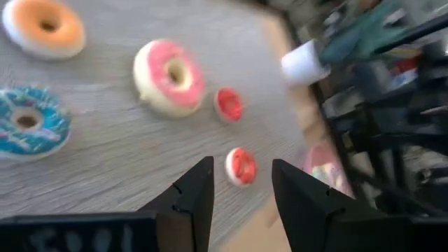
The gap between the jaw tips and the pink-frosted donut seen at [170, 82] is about 149 millimetres.
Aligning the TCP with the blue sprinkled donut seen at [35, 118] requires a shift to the left.
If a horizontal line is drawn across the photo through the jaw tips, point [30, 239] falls below it.
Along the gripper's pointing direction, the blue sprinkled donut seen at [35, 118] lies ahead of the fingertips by 48 millimetres.
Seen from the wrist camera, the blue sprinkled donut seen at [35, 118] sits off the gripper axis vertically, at 10 millimetres up.
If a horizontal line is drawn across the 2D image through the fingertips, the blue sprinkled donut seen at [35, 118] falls above it.
